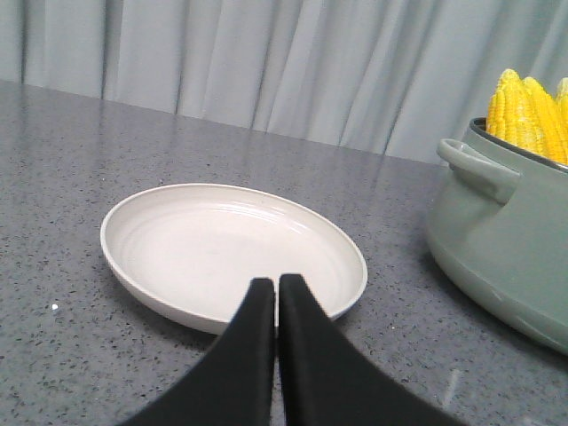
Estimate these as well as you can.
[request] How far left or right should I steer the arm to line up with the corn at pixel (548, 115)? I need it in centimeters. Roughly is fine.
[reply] Just about 27 centimeters to the right.
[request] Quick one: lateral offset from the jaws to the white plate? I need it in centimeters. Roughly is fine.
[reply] Best guess: 6 centimeters to the left.
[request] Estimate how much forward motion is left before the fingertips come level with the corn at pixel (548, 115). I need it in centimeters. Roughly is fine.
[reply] Still 31 centimeters.
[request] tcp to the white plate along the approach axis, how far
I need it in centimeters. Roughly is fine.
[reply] I'd say 21 centimeters.
